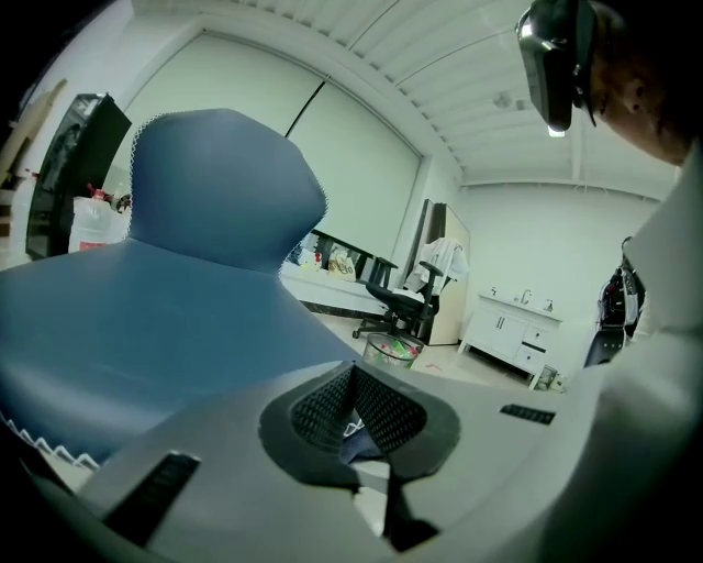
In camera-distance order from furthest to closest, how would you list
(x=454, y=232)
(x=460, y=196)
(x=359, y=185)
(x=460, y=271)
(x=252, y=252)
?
(x=460, y=196)
(x=454, y=232)
(x=359, y=185)
(x=460, y=271)
(x=252, y=252)

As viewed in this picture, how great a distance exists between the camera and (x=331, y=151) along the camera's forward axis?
1507 millimetres

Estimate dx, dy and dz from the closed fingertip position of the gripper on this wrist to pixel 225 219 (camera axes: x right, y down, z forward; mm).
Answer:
(-277, -184, 176)

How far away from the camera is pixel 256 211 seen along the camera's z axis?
1.045 ft

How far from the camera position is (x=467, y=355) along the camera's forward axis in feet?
5.722

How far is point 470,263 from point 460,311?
0.801m

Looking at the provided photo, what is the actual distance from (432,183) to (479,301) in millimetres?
1786

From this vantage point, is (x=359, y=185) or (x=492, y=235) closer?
(x=359, y=185)

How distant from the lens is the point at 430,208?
206.4 cm

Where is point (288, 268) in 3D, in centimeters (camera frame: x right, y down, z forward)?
(-58.8, -11.3, 143.0)

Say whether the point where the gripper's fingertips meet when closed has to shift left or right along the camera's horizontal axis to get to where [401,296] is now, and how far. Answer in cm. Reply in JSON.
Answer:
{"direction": "right", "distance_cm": 33.4}

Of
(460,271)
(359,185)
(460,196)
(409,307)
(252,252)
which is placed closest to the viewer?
(252,252)

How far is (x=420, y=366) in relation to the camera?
1182 millimetres

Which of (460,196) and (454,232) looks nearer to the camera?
(454,232)

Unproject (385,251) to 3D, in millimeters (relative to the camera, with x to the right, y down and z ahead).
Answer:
(420, -406, 2187)

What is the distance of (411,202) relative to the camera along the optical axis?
85.99 inches

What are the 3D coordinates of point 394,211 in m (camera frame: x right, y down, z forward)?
(0.556, -0.946, 2.115)

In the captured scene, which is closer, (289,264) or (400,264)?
(289,264)

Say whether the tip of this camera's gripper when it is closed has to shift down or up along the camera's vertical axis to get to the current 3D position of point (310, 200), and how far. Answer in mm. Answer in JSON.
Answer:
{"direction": "up", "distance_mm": 256}

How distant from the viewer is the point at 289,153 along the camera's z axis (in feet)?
1.205

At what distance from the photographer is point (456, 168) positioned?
2323 mm

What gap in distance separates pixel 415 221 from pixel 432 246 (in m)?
0.627

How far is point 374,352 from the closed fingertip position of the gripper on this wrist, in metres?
0.625

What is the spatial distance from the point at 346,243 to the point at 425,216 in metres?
1.158

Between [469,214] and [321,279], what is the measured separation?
8.949ft

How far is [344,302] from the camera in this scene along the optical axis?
5.830 feet

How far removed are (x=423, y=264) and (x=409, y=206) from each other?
4.855 ft
